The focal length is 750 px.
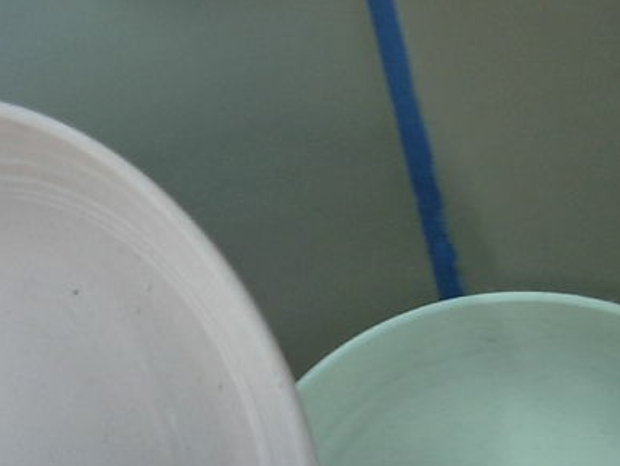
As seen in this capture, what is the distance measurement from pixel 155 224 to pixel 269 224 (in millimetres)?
133

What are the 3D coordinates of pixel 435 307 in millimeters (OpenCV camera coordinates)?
(41, 25, 249)

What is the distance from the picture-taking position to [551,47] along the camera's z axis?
0.28 meters

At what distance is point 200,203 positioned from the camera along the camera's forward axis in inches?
11.66

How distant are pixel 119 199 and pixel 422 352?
0.435 ft

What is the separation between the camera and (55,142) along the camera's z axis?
0.537ft

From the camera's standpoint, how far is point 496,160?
11.08 inches

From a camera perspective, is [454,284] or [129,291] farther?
[454,284]

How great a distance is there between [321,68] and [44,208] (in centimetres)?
15.0

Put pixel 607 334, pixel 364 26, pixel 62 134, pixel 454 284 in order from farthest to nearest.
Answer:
pixel 364 26 > pixel 454 284 > pixel 607 334 > pixel 62 134

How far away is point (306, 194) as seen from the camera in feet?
0.95

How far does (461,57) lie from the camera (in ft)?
0.95

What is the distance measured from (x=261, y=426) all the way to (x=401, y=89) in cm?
17.4

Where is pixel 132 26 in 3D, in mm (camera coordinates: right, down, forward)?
(-74, -86, 313)

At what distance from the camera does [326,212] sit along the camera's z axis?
288 millimetres

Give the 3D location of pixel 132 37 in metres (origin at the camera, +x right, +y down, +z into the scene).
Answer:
(-0.074, -0.081, 0.312)

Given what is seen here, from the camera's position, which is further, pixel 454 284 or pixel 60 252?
pixel 454 284

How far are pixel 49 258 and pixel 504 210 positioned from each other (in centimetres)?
16.7

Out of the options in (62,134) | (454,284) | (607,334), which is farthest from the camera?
(454,284)

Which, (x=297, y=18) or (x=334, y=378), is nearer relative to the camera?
(x=334, y=378)

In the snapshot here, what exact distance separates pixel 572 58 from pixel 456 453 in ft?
0.49

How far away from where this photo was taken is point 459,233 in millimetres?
279

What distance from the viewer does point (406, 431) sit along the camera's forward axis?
0.26 metres
